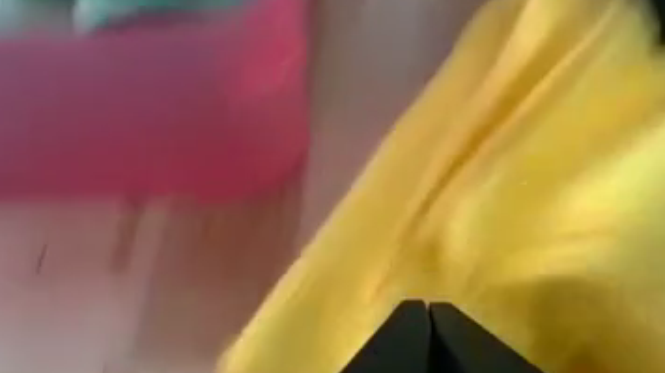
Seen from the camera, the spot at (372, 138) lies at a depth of 17.0 centimetres.
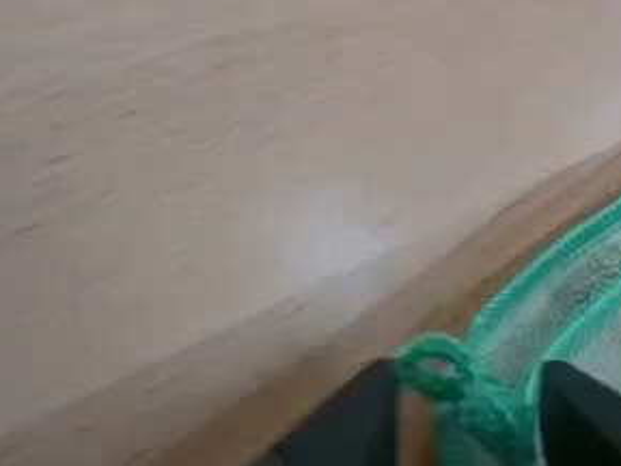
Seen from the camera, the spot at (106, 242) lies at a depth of 10.2 centimetres.
